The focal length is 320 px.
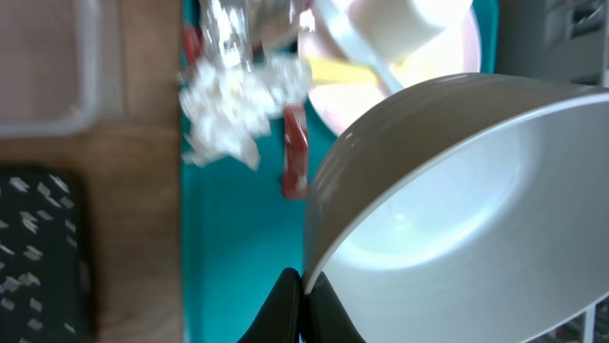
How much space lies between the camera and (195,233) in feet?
0.917

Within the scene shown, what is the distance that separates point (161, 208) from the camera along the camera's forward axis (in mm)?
279

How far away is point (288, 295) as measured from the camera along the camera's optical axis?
74 mm

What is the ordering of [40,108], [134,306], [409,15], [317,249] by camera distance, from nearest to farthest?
[317,249], [409,15], [40,108], [134,306]

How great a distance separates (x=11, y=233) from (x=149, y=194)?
0.106 metres

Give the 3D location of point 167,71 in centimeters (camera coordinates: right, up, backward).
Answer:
(-11.7, 8.6, -26.9)

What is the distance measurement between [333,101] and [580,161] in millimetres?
187

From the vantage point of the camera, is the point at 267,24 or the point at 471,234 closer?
the point at 471,234

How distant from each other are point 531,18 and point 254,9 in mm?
267

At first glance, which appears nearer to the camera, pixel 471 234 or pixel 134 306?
pixel 471 234

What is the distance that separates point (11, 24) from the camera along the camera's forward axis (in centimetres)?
24.0

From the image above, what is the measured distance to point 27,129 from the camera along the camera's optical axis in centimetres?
24.8

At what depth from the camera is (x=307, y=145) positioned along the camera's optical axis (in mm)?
277

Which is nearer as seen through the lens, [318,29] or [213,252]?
[318,29]

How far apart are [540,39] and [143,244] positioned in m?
0.412

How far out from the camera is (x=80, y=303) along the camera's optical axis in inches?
10.47

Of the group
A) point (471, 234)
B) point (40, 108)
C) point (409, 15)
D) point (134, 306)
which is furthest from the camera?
point (134, 306)

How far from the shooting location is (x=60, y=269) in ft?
0.854

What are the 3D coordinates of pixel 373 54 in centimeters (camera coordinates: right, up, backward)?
(6.0, 10.2, -27.7)

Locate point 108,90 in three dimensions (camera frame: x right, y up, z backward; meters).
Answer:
(-0.162, 0.067, -0.260)

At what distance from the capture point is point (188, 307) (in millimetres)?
278

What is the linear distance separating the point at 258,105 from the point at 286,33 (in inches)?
2.75

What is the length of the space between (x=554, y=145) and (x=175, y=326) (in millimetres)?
314
